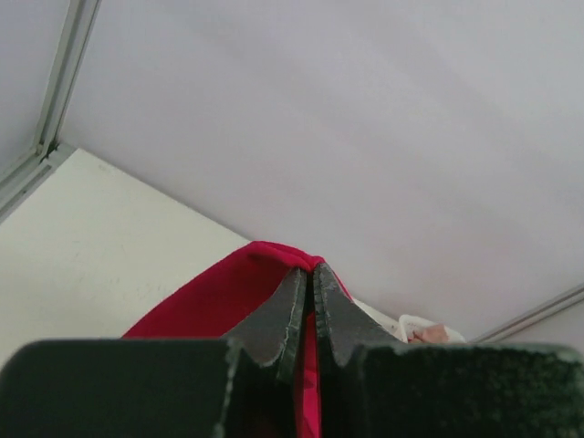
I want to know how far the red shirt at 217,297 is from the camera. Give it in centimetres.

16.3

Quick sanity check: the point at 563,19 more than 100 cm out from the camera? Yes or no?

no

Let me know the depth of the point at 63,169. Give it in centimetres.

79.9

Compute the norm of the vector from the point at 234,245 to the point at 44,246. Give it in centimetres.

37.0

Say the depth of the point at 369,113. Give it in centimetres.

73.6

